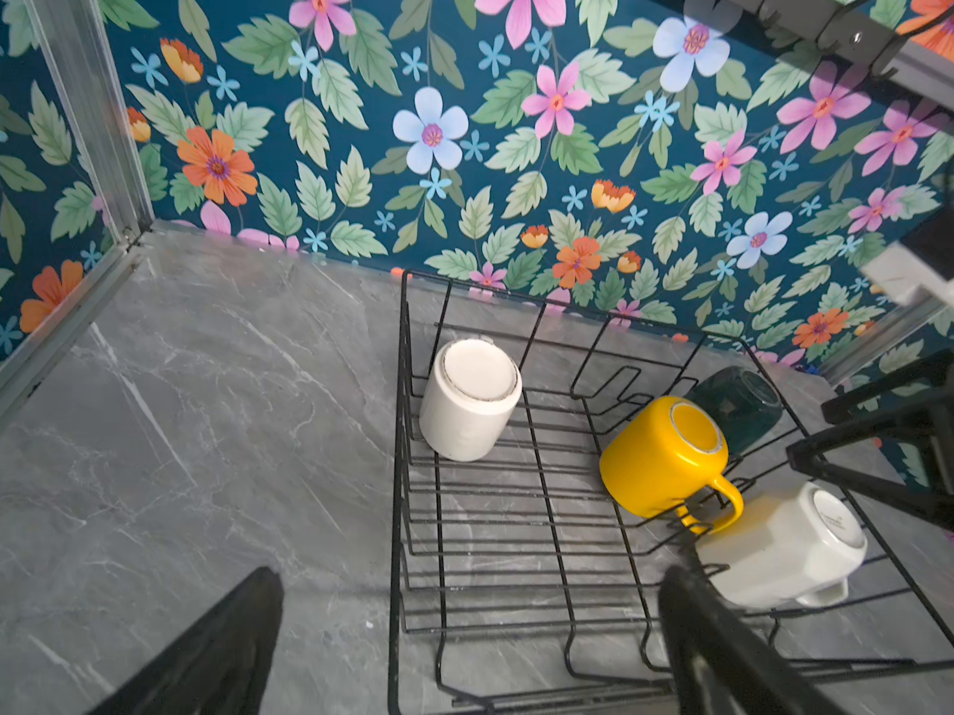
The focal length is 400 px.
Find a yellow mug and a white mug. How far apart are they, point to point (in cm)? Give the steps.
Yellow mug: pixel (668, 455), depth: about 35.5 cm
White mug: pixel (473, 391), depth: about 33.9 cm
Gap in the image plane: about 18.2 cm
Depth gap = 35.5 - 33.9 = 1.6 cm
Straight-line distance = sqrt(gap in the image plane^2 + depth gap^2) = sqrt(18.2^2 + 1.6^2) = 18.3 cm
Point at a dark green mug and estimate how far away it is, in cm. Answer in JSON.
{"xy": [736, 395], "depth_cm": 40.5}
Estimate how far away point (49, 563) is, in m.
0.268
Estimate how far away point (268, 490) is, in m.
0.339
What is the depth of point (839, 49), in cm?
40.2
